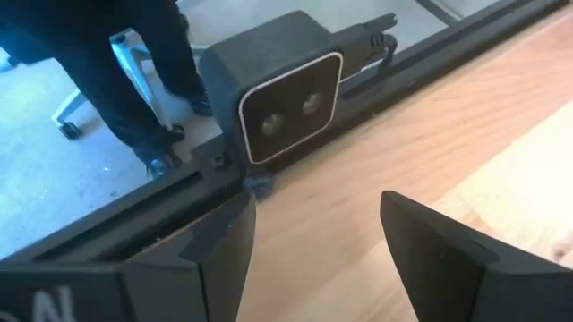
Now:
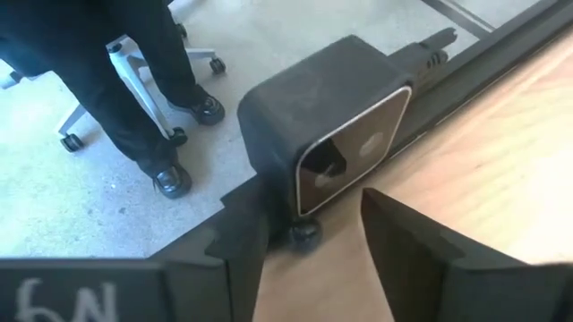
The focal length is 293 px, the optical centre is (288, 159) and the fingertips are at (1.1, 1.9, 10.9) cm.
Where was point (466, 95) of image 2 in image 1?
[415, 79]
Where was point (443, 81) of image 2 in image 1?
[397, 67]
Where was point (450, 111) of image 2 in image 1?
[400, 94]
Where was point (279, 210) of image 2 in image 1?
[238, 161]
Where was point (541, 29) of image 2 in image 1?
[494, 25]
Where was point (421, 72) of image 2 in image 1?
[364, 50]
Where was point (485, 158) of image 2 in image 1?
[425, 133]
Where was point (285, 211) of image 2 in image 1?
[241, 158]
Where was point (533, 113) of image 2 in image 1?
[470, 98]
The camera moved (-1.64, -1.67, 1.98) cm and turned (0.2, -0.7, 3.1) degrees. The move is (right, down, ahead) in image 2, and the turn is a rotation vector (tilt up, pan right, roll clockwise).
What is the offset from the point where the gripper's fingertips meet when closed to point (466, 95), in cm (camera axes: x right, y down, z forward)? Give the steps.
Match in image 1: (415, 79)
Lens distortion: small
Corrected for the turn = (415, 79) rotated by (-0.2, 0.7, -3.1) degrees = (415, 73)
Parallax in x = 415 - 466 = -51 px
Pixels from centre = 415 - 288 = 127 px
Depth = (focal length × move right - pixels from centre × move ahead) / parallax = (293 × (-1.64) - 127 × 1.98) / (-51) = (-480.52 - 251.46) / (-51) = -731.98 / (-51) = 14.4 cm
Right of the camera ≈ 8.9 cm
Down from the camera ≈ -3.2 cm
Offset = (right, down, depth) - fingertips = (8.9, -3.2, 14.4) - (1.1, 1.9, 10.9) = (7.8, -5.1, 3.5) cm
Would the fingertips close on that exact spot? no
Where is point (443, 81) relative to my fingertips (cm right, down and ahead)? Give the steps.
Match in image 1: (397, 67)
Lens distortion: small
Corrected for the turn = (397, 67) rotated by (-0.2, 0.7, -3.1) degrees = (396, 62)
Parallax in x = 396 - 443 = -47 px
Pixels from centre = 396 - 288 = 108 px
Depth = (focal length × move right - pixels from centre × move ahead) / parallax = (293 × (-1.64) - 108 × 1.98) / (-47) = (-480.52 - 213.84) / (-47) = -694.36 / (-47) = 14.8 cm
Right of the camera = (x - centre x) × depth / focal length = (443 - 288) × 14.8 / 293 = 7.8 cm
Down from the camera = (y - centre y) × depth / focal length = (81 - 159) × 14.8 / 293 = -3.9 cm
Offset = (right, down, depth) - fingertips = (7.8, -3.9, 14.8) - (1.1, 1.9, 10.9) = (6.7, -5.8, 3.9) cm
Would the fingertips close on that exact spot? no
